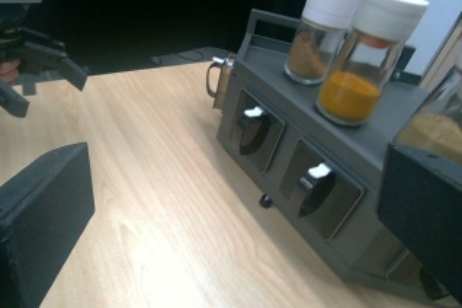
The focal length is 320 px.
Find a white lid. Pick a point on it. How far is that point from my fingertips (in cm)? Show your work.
Where the fingertips would meet: at (230, 152), depth ≈ 11.2 cm
White lid: at (391, 9), depth ≈ 29.9 cm
Ahead = object depth − fingertip depth = 29.9 − 11.2 = 18.7 cm
Right of the fingertips ≈ 16.8 cm
Down from the fingertips ≈ -12.5 cm
Straight-line distance = √(ahead² + right² + down²) = √(18.7² + 16.8² + (-12.5)²) = 28.1 cm
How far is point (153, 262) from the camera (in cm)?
32.8
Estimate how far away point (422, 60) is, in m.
1.539
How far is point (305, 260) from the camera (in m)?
0.354
